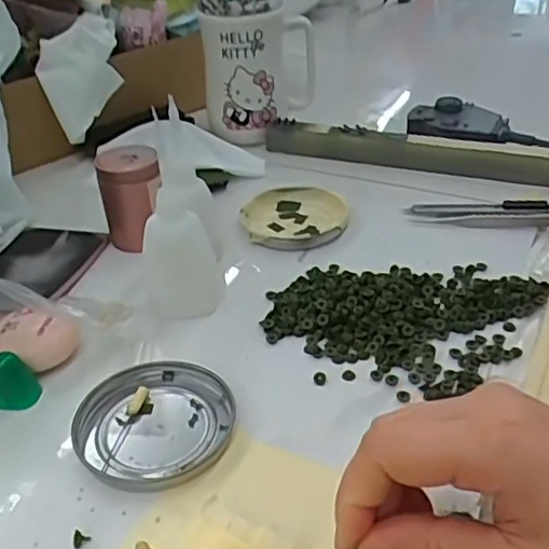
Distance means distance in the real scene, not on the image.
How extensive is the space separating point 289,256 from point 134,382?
155 mm

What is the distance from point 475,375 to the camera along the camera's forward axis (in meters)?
0.352

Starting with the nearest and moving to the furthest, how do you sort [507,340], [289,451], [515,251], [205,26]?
[289,451] < [507,340] < [515,251] < [205,26]

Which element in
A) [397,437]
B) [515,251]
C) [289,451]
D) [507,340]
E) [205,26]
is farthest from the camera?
[205,26]

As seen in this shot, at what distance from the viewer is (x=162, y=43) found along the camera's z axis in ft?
2.058

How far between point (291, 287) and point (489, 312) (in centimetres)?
12.4

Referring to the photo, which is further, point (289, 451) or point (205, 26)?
point (205, 26)

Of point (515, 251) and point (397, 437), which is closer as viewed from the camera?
point (397, 437)

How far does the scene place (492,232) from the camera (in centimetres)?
47.5

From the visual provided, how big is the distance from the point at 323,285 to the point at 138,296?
115 mm

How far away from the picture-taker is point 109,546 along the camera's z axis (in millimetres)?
278

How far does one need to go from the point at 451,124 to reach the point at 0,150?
369mm

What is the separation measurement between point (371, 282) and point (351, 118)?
962mm

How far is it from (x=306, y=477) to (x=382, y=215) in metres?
0.246

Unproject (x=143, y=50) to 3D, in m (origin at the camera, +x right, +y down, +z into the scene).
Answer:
(-0.122, -0.210, 0.623)

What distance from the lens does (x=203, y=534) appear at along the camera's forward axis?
0.245 m

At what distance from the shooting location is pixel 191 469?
1.014 feet

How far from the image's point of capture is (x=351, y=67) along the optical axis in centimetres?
120.5

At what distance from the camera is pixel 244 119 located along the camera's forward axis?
59.9cm

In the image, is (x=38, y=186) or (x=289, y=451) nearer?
(x=289, y=451)

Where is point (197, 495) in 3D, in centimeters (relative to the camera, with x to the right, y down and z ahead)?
(-3.5, 10.1, 29.6)

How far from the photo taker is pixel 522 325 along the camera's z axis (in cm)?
38.5

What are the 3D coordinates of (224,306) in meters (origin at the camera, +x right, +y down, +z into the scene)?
(-0.031, 0.021, 0.415)
